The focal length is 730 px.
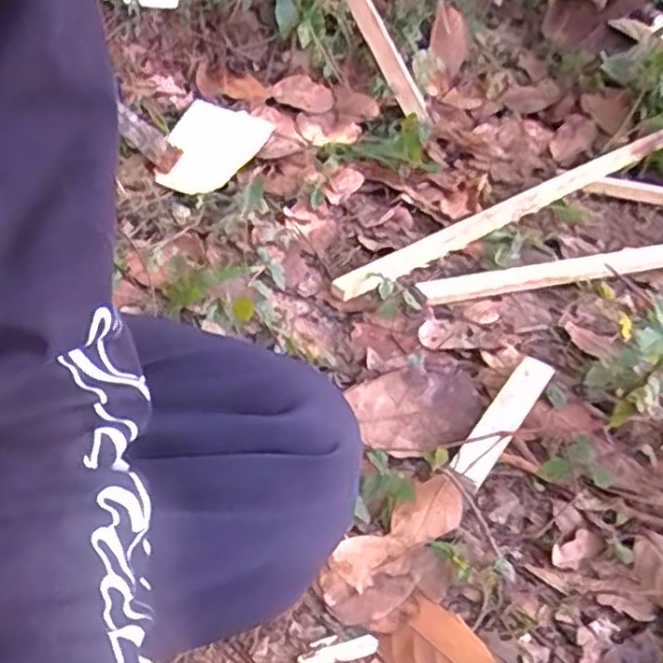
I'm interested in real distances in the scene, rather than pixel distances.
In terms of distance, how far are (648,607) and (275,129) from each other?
32.41 inches

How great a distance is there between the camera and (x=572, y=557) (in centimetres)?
60.0

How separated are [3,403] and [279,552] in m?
0.158

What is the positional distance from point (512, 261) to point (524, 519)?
1.337 ft

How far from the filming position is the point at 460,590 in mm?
547

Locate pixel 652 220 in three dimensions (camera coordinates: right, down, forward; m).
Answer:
(0.467, -0.153, 1.155)

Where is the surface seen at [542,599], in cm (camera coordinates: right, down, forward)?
(16.1, 20.6, 55.0)

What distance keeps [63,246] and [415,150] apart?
920 millimetres

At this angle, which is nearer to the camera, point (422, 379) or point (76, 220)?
point (76, 220)

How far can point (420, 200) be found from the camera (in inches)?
40.75

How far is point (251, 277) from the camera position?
0.801 meters

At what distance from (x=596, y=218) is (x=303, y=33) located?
1.727 ft

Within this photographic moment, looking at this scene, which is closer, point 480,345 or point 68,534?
point 68,534

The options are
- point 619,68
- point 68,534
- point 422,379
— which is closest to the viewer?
point 68,534

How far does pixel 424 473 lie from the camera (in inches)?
25.65

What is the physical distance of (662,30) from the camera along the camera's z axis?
1.496m

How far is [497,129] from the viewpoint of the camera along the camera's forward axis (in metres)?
1.272

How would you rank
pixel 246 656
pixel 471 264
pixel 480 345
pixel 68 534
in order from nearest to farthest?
pixel 68 534 < pixel 246 656 < pixel 480 345 < pixel 471 264

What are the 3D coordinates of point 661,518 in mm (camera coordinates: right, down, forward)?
(286, 165, 644)

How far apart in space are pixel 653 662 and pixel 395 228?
61.5 centimetres

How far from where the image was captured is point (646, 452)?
66.1cm

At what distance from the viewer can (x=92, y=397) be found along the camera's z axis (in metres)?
0.259

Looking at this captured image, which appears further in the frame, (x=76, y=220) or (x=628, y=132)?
(x=628, y=132)
